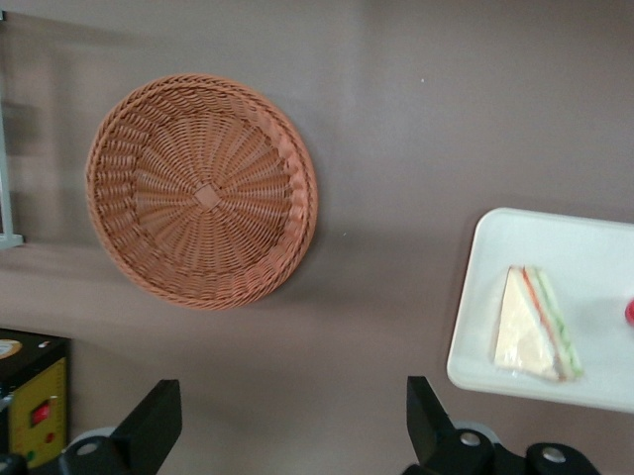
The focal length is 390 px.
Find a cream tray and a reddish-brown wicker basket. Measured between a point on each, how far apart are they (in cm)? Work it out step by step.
Cream tray: pixel (594, 247), depth ~ 51.5 cm
Reddish-brown wicker basket: pixel (202, 233), depth ~ 53.4 cm
Difference across the image ~ 53.5 cm
Depth difference = 53.4 - 51.5 = 1.9 cm
Distance = sqrt(difference across the image**2 + depth difference**2) = sqrt(53.5**2 + 1.9**2) = 53.5 cm
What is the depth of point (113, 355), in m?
0.595
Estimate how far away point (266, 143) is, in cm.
50.2
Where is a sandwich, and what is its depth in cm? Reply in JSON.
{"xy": [535, 325], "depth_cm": 53.8}
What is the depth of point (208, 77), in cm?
44.6
